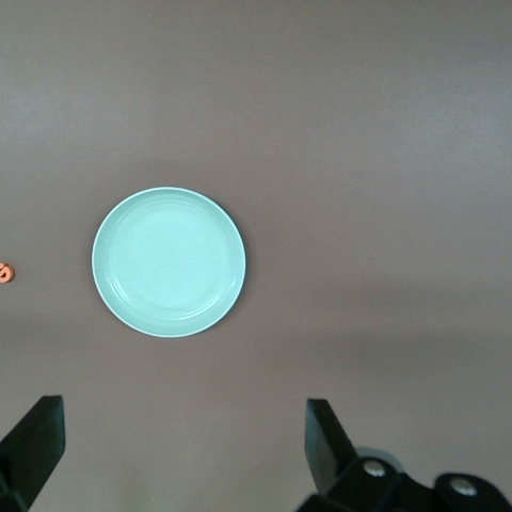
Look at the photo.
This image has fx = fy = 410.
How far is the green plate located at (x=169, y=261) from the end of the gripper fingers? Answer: about 39.6 centimetres
